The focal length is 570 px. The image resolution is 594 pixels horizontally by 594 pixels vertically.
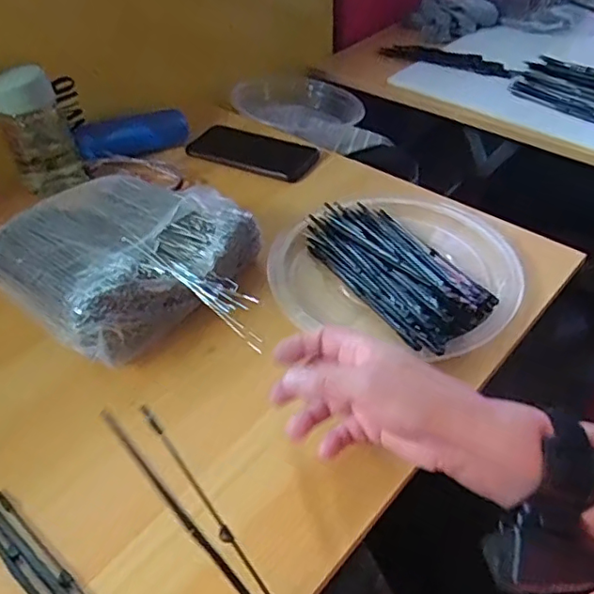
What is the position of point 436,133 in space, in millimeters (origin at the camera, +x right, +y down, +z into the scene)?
(267, -313, 1086)

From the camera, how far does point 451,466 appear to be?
34.6 centimetres

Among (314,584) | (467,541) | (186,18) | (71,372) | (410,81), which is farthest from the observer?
(186,18)

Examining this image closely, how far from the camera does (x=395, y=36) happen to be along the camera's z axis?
1.063m

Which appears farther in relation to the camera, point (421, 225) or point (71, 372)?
point (421, 225)

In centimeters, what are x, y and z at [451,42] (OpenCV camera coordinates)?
(28.3, -46.5, 103.7)

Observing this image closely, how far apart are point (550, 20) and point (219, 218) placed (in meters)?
0.860

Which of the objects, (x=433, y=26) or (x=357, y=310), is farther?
(x=433, y=26)

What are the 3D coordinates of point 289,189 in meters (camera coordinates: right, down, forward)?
(-0.009, -0.127, 0.668)

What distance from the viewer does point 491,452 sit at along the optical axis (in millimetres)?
332

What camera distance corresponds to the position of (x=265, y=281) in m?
0.531

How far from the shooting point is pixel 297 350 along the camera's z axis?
408mm

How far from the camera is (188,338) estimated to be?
492mm

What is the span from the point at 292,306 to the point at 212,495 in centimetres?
18.3

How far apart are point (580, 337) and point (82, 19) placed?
124.7 cm

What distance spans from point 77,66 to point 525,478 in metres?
1.067

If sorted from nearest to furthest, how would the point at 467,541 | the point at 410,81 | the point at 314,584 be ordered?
the point at 314,584 → the point at 467,541 → the point at 410,81

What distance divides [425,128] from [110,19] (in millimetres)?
613

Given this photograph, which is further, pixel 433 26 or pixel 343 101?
pixel 433 26

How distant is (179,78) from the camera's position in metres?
1.120

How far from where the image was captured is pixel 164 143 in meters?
0.739

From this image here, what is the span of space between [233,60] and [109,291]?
80.7 cm

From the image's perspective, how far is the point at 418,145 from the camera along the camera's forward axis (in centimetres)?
112.5
